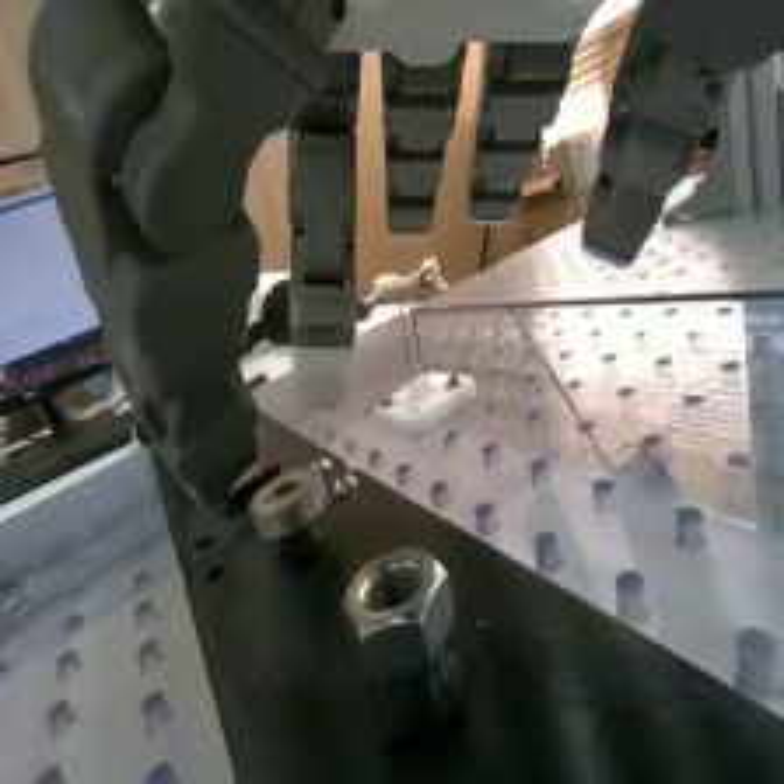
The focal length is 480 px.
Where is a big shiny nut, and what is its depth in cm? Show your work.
Pixel: (397, 621)
Edge pixels: (355, 627), (448, 596)
Size in pixels = √((448 − 355)² + (627 − 596)²) = 98 px
True size ≈ 1.7 cm
Distance from the camera = focal length × true size / size in pixels = 480 × 1.7 / 98 = 8.3 cm
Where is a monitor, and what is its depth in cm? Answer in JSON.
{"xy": [50, 334], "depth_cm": 85.0}
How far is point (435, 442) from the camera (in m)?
0.199
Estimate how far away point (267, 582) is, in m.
0.142
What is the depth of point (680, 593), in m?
0.098
